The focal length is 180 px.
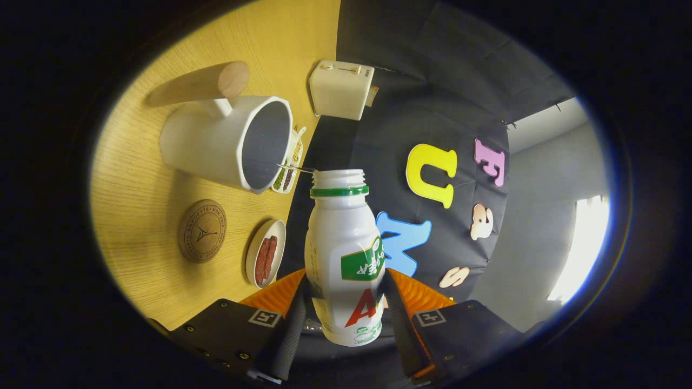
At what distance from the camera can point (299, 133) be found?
0.536m

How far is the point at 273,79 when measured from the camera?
0.785ft

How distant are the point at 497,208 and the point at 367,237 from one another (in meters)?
1.352

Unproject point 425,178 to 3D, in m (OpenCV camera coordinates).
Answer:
(0.394, -0.142, 0.871)

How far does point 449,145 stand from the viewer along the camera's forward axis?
2.975 feet

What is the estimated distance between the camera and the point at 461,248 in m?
0.891

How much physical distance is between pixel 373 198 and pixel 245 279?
652 mm

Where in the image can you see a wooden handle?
[205,83]

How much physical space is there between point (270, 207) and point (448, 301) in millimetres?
473

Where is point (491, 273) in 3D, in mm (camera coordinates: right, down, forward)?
(1106, 646, 946)

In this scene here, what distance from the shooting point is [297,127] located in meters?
0.531

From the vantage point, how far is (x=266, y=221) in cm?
44.2

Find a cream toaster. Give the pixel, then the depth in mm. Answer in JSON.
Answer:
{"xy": [341, 88], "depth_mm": 461}

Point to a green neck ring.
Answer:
[339,192]

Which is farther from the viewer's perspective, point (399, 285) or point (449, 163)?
point (449, 163)

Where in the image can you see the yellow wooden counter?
[141, 205]

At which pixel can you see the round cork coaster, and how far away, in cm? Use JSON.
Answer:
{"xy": [201, 231], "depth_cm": 17.5}

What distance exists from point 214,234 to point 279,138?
0.632 ft

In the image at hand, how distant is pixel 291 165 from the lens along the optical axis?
0.490 metres

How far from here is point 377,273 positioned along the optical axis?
0.106 m

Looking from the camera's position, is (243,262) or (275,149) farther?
(243,262)

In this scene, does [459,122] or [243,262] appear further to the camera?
[459,122]
